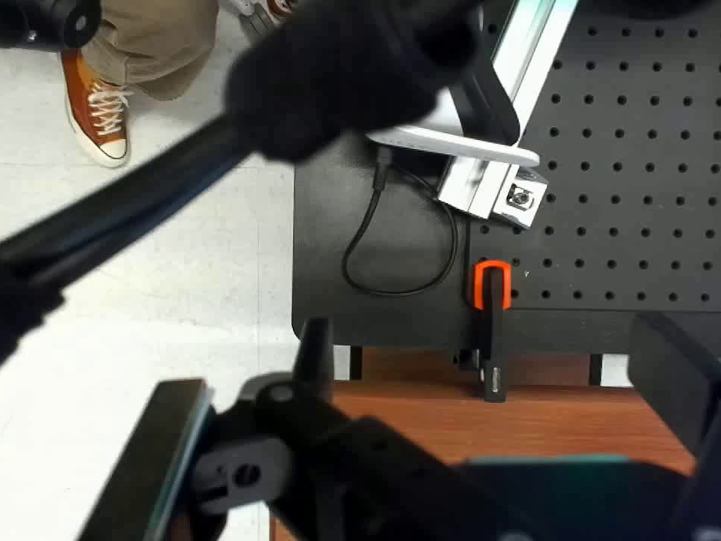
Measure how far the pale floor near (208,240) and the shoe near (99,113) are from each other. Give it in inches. 12.9in
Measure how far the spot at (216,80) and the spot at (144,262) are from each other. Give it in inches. 16.8in
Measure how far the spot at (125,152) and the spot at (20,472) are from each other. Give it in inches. 30.1in
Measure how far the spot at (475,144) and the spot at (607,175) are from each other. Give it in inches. 5.7in
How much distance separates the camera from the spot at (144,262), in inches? 48.9in
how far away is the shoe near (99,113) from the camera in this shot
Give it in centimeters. 112.8cm
